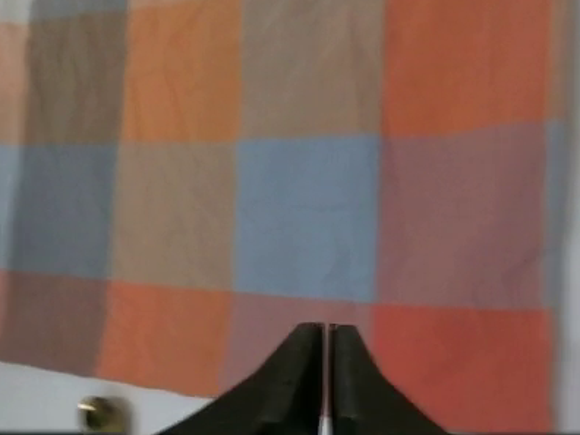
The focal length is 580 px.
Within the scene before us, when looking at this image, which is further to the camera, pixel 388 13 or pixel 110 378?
pixel 110 378

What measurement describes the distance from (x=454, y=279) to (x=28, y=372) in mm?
332

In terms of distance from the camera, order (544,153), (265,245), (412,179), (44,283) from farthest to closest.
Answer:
(44,283)
(265,245)
(412,179)
(544,153)

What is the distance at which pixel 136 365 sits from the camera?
1.343 feet

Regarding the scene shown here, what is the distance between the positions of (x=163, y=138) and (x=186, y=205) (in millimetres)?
54

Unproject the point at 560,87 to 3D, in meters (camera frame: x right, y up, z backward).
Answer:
(0.155, 0.075, -0.322)

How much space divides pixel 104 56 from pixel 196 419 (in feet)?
1.392

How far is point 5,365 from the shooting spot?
0.464m

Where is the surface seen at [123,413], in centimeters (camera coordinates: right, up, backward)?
(-11.7, -13.9, -40.8)

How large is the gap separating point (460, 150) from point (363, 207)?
0.221 feet

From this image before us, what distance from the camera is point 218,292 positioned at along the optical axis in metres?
0.390

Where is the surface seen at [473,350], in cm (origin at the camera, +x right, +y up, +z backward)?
(10.4, -7.6, -31.4)

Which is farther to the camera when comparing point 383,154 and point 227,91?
point 227,91

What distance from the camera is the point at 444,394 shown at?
12.41 inches

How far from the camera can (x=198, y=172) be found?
41.0 centimetres

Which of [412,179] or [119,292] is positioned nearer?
[412,179]

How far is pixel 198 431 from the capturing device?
79 mm

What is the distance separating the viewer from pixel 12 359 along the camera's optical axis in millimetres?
459

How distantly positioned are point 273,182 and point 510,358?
184 millimetres

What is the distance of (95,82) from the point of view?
46.2 centimetres

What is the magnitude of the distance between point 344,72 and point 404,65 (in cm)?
3.9

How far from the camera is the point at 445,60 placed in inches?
13.61

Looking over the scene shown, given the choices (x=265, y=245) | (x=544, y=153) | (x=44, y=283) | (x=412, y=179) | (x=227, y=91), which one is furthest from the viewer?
(x=44, y=283)
